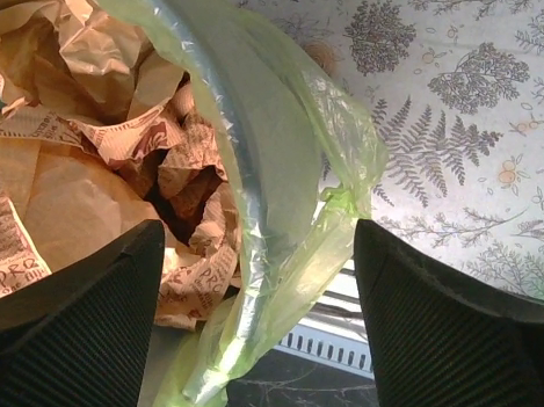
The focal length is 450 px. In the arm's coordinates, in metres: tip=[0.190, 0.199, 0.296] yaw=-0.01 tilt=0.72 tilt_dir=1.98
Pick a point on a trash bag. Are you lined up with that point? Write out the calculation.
Trash bag: pixel (280, 115)
Spot straight below the gripper: (273, 210)
Offset right in the picture ≈ -0.013 m
Offset up in the picture ≈ 0.029 m
Picture right, in the arm's axes = (cos(yaw), sin(yaw)) = (cos(-0.01), sin(-0.01)) = (1.000, -0.010)
Picture up, in the arm's axes = (-sin(yaw), cos(yaw)) = (0.010, 1.000)
Move = offset right × picture right + offset up × picture up = -0.013 × (1.000, -0.010) + 0.029 × (0.010, 1.000) = (-0.013, 0.029) m
New position = tip + move = (0.190, 0.199) + (-0.013, 0.029) = (0.177, 0.228) m
Distance to move = √((-0.013)² + 0.029²) = 0.032 m
Lined up (within 0.02 m)? 0.032 ≥ 0.02, so no
